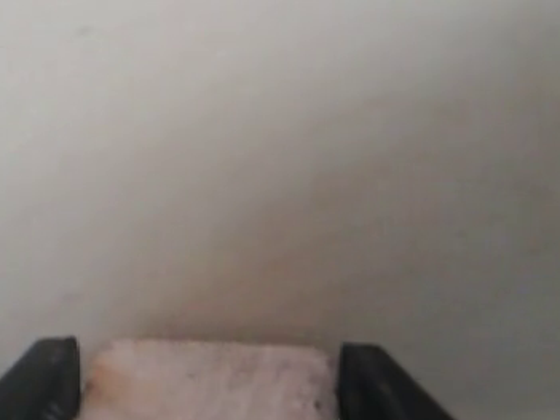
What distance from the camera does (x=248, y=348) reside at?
11.5 centimetres

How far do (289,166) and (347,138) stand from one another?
0.01 m

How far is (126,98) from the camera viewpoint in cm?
12.6

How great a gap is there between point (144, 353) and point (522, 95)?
0.07 metres

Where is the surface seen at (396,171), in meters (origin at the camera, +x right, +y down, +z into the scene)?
(0.018, -0.006, 0.128)

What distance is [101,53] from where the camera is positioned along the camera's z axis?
0.405ft

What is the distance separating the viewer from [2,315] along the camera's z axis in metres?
0.14

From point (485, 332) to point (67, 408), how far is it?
71 millimetres

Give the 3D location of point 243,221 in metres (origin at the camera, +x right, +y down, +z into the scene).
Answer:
(-0.006, 0.002, 0.132)

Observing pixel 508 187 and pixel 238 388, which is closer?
pixel 238 388

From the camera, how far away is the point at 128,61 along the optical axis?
0.12 metres

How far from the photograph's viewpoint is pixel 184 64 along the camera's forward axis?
0.12 m

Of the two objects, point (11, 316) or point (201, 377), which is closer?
point (201, 377)

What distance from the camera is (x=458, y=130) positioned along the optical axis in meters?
0.12

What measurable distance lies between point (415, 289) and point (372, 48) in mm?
41

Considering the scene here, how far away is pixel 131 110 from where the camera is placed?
0.13 metres

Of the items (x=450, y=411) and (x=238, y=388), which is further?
(x=450, y=411)

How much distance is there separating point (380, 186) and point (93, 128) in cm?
4.8

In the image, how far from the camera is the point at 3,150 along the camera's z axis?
131mm

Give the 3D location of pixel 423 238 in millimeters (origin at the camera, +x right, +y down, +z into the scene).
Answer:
(23, 5, 131)
